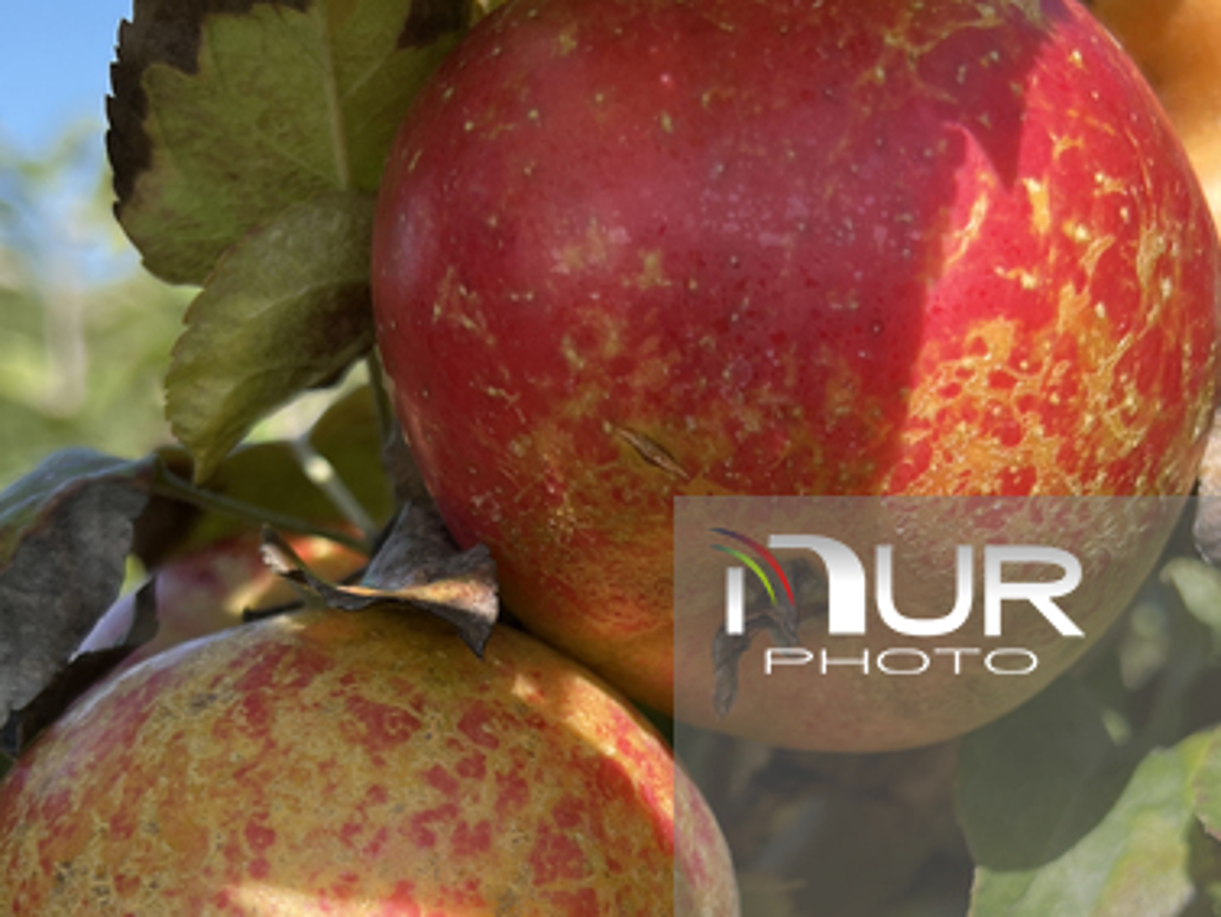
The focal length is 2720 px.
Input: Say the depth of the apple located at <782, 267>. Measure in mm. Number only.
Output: 218
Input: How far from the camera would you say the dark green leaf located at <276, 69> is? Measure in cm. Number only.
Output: 23.7
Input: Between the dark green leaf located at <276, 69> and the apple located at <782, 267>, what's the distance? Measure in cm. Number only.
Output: 5.2
